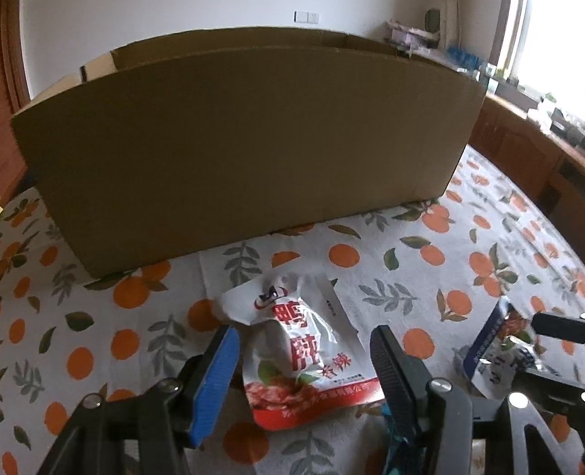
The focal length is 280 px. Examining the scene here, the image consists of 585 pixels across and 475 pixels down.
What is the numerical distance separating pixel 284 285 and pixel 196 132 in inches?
3.57

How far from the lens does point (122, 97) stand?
90 millimetres

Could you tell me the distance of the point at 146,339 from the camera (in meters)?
0.13

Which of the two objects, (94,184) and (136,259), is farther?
(136,259)

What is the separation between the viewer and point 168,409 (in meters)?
0.06

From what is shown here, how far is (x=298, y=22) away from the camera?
1486mm

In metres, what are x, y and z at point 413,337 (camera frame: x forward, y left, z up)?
(0.143, -0.070, -0.057)

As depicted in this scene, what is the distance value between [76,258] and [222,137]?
15.2 centimetres

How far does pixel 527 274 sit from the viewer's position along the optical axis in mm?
183

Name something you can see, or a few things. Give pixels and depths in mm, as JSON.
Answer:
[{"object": "red-and-white snack pouch", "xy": [304, 353], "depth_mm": 122}, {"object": "brown cardboard box", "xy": [245, 141], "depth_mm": 133}]

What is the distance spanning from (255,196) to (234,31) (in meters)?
0.25

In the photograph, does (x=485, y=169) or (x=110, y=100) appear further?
(x=485, y=169)

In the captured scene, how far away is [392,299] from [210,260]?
11.8 centimetres

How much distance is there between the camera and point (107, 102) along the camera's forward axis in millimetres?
88

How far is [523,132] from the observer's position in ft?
2.93

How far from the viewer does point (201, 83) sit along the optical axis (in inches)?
4.02

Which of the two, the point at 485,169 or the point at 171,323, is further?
the point at 485,169

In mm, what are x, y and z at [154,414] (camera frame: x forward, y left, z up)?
(57, 38, -47)
